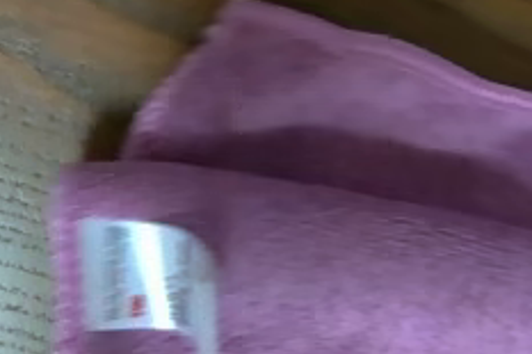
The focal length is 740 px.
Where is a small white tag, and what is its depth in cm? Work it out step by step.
Position in the image: (147, 270)
Edges: (83, 303), (215, 303)
Size in pixels = 215 - 83 = 132 px
Actual size ≈ 2.7 cm
Depth = focal length · actual size / size in pixels = 740 · 2.7 / 132 = 15.1 cm
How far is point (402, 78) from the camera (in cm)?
15.5
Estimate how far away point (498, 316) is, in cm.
16.3
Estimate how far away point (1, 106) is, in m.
0.15
